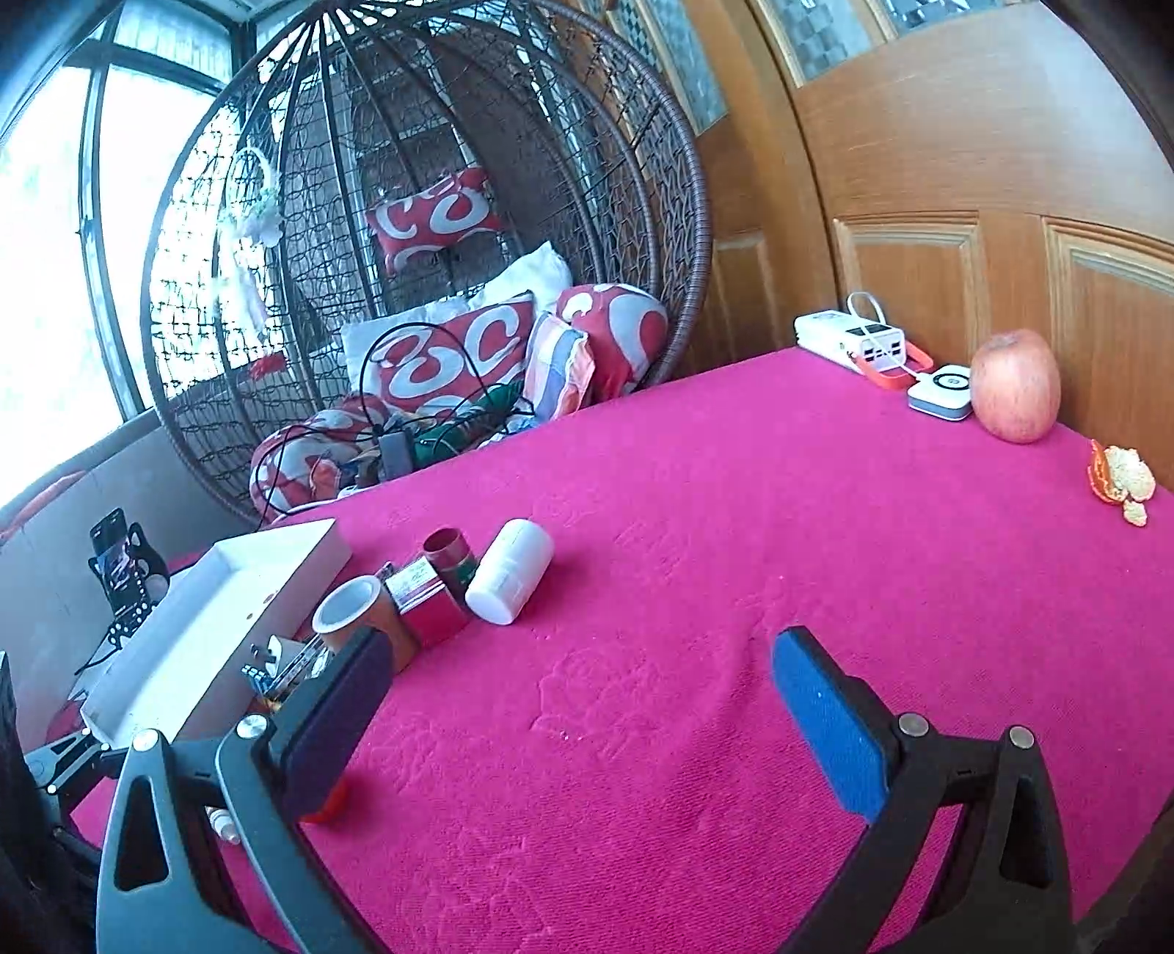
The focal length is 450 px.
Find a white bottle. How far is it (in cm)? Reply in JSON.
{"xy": [515, 561], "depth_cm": 25.7}
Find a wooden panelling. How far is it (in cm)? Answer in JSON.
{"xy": [923, 266], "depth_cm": 32.4}
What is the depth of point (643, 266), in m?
0.741
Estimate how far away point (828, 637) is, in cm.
17.7
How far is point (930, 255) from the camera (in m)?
0.307
